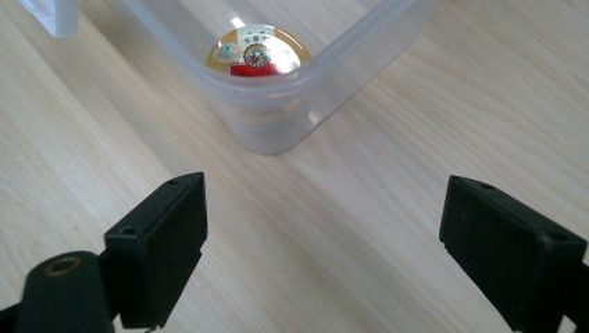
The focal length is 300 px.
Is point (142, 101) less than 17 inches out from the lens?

Yes.

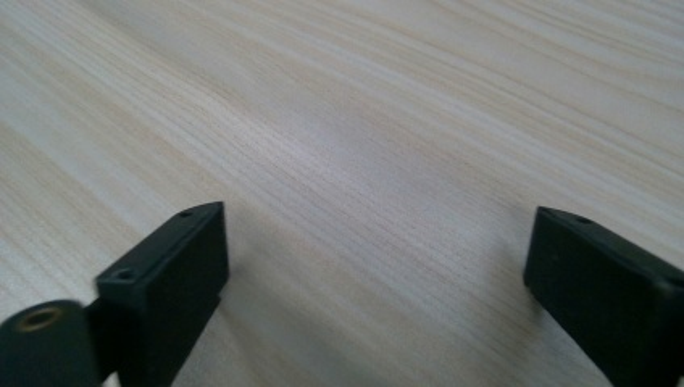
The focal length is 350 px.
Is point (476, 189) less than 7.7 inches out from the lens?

Yes.

